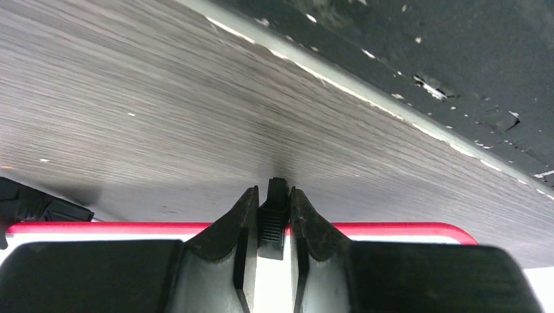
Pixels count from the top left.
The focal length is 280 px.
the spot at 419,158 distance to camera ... 13.8 centimeters
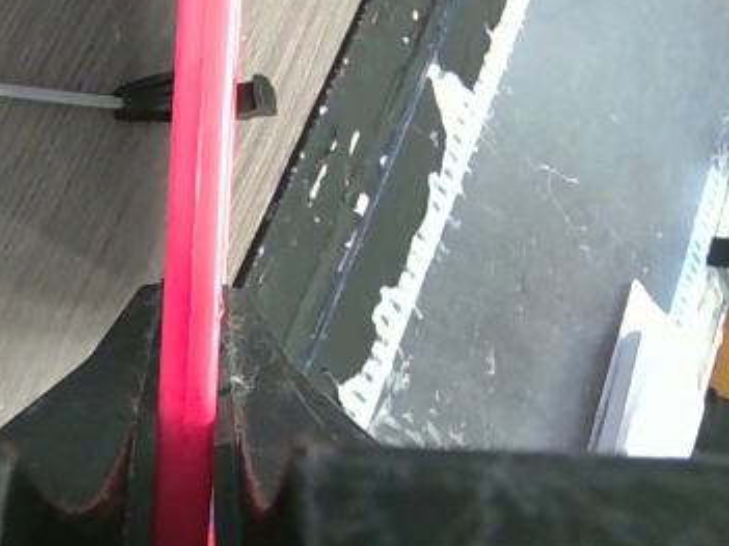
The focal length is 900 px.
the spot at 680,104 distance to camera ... 80.8 centimeters
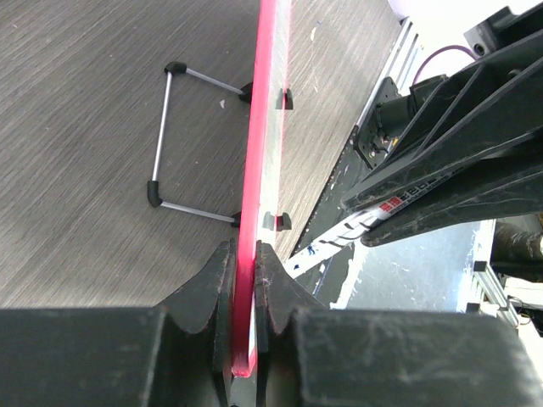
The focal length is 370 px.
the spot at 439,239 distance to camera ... 78.1 centimeters
